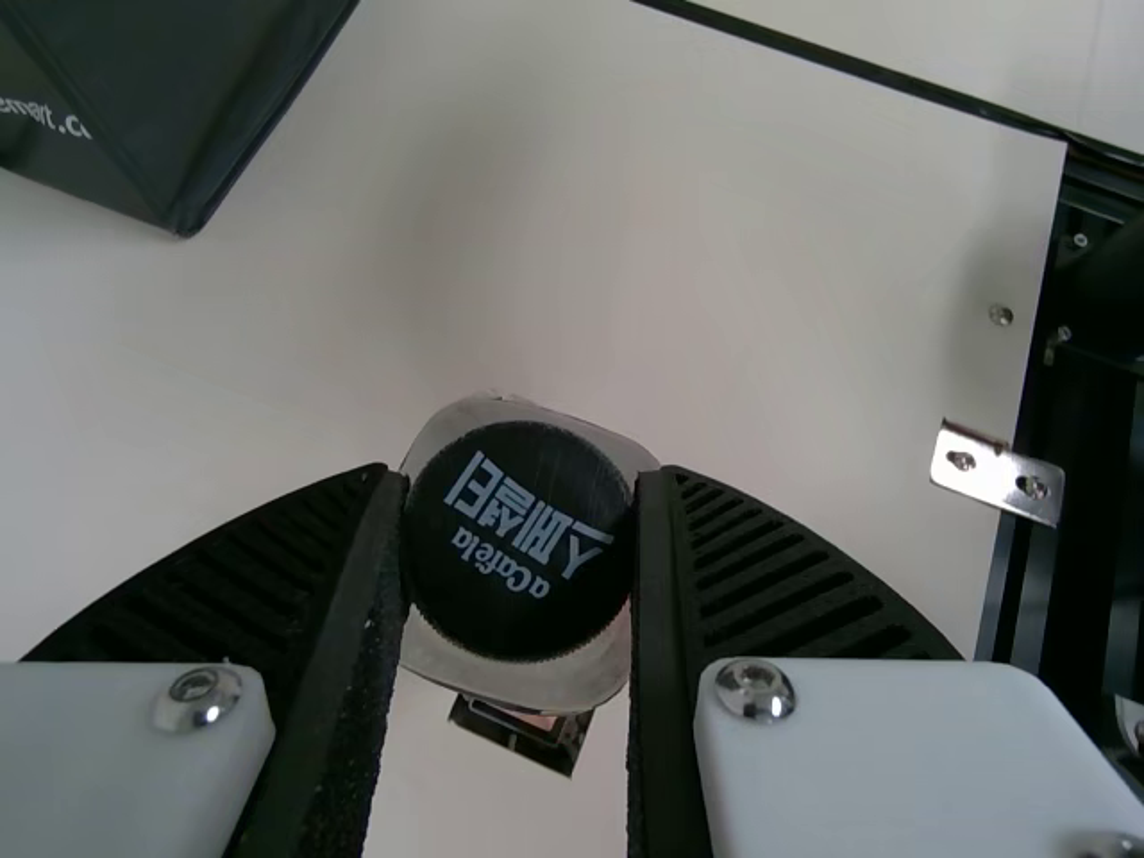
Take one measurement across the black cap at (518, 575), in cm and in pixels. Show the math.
Physical size: about 3.9 cm
Edge pixels: (518, 422), (518, 660)
Apparent size = 660 - 422 = 238 px
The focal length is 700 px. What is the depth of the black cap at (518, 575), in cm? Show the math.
Distance = focal length * physical size / apparent size = 700 * 3.9 / 238 = 11.5 cm
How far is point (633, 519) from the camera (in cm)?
11.8
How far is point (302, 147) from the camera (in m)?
0.41
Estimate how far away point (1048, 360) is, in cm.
39.0
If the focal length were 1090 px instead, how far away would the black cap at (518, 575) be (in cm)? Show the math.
Distance = focal length * physical size / apparent size = 1090 * 3.9 / 238 = 17.9 cm
